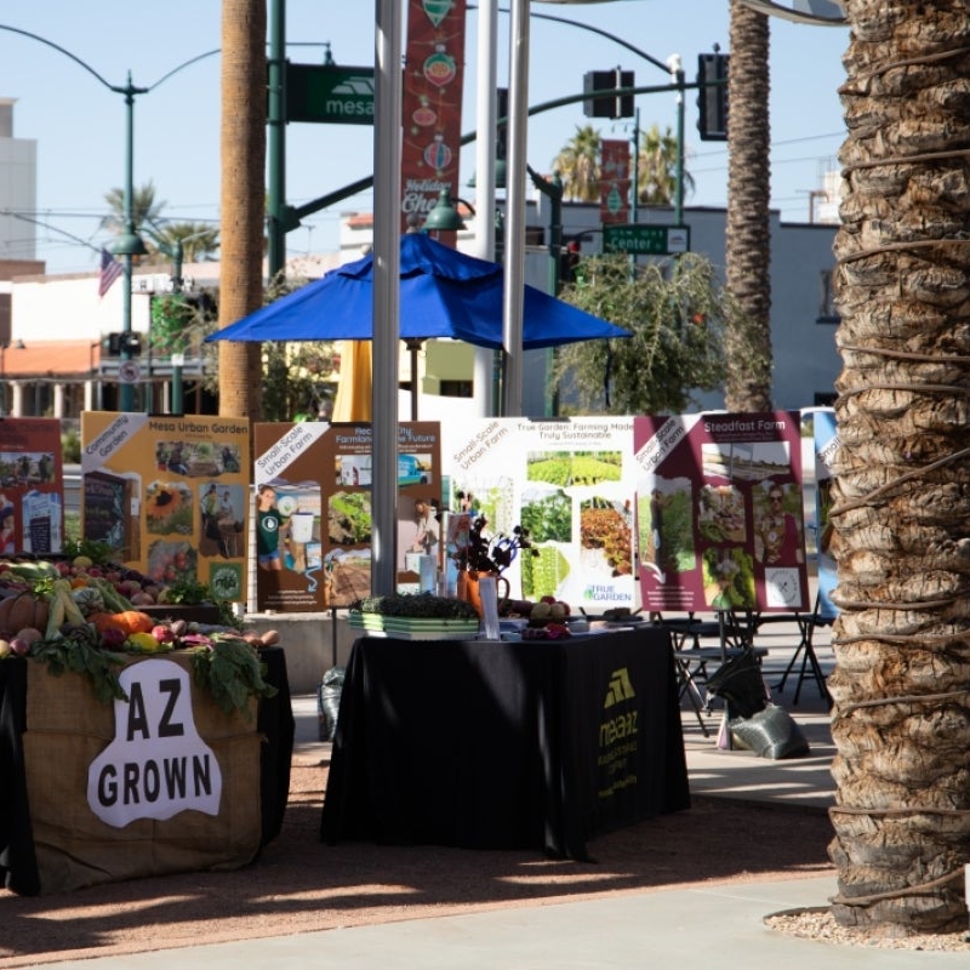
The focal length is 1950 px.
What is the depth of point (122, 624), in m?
8.24
